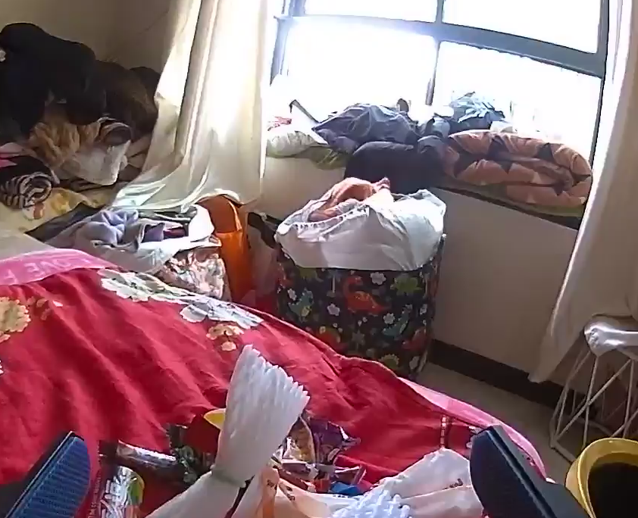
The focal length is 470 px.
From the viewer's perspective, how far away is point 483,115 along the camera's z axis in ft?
5.292

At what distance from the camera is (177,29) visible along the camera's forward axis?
1774mm

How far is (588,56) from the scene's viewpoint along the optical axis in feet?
5.941

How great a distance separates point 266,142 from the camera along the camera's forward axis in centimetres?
186.4

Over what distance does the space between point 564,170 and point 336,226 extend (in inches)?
32.29

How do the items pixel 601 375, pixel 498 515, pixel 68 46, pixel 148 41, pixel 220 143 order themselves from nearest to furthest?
pixel 498 515 < pixel 601 375 < pixel 68 46 < pixel 220 143 < pixel 148 41

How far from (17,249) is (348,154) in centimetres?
123.0

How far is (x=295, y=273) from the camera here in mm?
1387

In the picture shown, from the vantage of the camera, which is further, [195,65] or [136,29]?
[136,29]

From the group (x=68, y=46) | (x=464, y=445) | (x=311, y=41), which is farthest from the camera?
(x=311, y=41)

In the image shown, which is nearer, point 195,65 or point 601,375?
point 601,375

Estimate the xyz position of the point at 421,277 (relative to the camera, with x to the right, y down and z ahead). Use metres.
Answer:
(0.296, 0.049, 1.323)

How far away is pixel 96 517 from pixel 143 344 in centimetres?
28.0

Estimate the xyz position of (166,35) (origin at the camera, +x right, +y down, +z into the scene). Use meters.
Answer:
(-0.658, -1.028, 1.862)

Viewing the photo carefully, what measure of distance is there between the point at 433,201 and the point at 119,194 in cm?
112.0

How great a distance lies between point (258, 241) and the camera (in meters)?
1.914

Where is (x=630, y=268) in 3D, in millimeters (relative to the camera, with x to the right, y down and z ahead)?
(957, 0, 1202)

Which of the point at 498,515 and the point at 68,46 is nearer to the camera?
the point at 498,515

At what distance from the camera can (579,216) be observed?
1.379m

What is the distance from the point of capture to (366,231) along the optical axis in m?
1.259

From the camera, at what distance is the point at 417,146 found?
1568mm

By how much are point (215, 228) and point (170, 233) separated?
26.3 cm

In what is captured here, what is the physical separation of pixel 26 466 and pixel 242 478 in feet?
0.577
